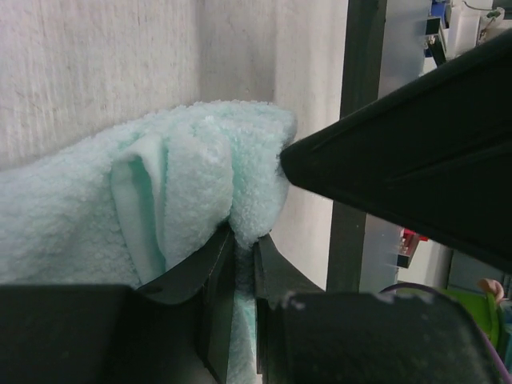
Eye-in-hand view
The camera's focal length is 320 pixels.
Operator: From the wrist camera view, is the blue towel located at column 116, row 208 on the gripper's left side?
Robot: yes
